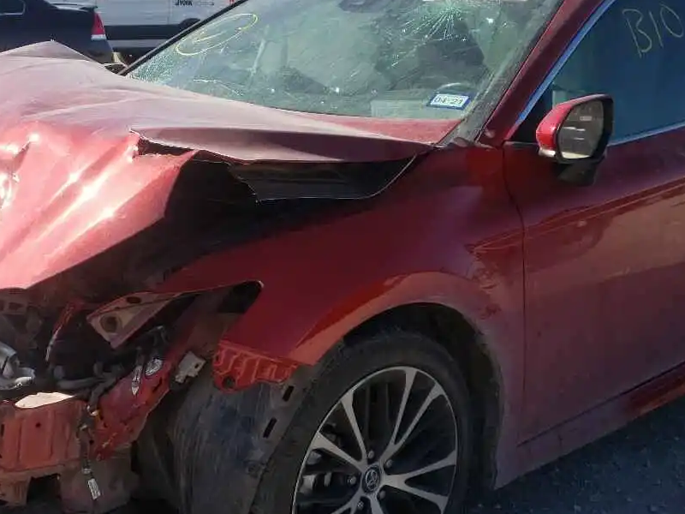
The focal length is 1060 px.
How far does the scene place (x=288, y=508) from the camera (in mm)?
2708

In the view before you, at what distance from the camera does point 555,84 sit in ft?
10.9

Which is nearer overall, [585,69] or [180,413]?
[180,413]

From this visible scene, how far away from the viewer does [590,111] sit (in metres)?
3.15

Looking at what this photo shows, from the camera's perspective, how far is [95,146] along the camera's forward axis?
259 cm

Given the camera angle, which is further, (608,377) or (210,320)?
(608,377)

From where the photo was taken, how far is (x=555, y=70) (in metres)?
3.32

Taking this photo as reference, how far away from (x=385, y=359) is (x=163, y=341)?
615 mm

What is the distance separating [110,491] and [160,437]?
19cm

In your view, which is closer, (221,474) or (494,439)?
(221,474)

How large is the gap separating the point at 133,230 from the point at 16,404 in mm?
499

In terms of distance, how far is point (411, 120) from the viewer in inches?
126

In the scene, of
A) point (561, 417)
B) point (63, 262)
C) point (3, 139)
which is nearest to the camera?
point (63, 262)

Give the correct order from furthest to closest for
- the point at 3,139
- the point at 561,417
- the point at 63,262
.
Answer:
1. the point at 561,417
2. the point at 3,139
3. the point at 63,262

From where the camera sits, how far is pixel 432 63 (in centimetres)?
343

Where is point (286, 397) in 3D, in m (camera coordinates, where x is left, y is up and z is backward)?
(0.14, -0.35, -2.65)

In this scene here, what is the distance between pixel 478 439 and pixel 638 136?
1169 millimetres

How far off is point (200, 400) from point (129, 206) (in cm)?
56

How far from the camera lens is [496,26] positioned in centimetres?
346

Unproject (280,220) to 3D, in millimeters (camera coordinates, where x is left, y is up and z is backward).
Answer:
(159, 92, -2691)

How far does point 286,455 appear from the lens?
2.68 metres

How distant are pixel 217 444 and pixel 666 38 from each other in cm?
226

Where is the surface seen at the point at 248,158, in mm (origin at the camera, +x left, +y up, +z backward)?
(216, 226, -2427)
